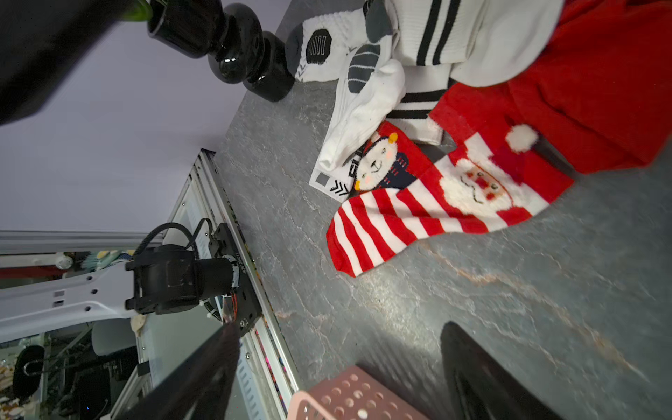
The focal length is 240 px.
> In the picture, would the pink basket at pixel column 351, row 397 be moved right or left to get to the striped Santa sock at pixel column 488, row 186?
right
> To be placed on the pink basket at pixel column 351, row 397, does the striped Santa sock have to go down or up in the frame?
down
